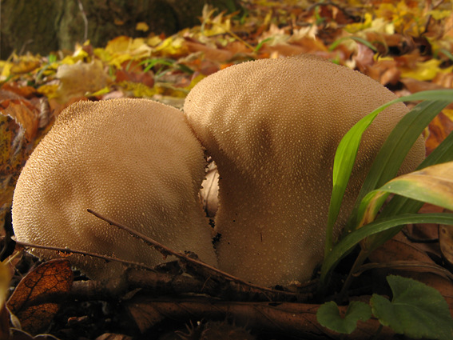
Can you measure the point at (124, 241) to the thin twig at (181, 255)?
1: 0.017 m
2: 0.032 m
1: 0.017 m
Quick one: depth of the fallen leaf at (41, 294)?
1: 0.106 m
2: 0.040 m
3: 0.025 m
4: 0.065 m
1: 0.106 m
Camera-to-narrow green leaf at (395, 150) range?
1: 0.023 m
2: 0.051 m
3: 0.245 m
4: 0.112 m
4: 0.112 m
Give me the range from the camera to the thin twig at (181, 255).
1: 0.112 m
2: 0.201 m
1: 0.112 m
What distance separates the large puffball mushroom at (284, 158) from the camera?
1: 0.171 m
2: 0.119 m
3: 0.084 m
4: 0.059 m
2: 0.119 m
What's the camera depth reading for the point at (124, 241)?
1: 0.340 m
2: 0.115 m
3: 0.198 m
2: 0.115 m
i need the depth for the point at (42, 166)
1: 0.198 m
2: 0.114 m
2: 0.114 m
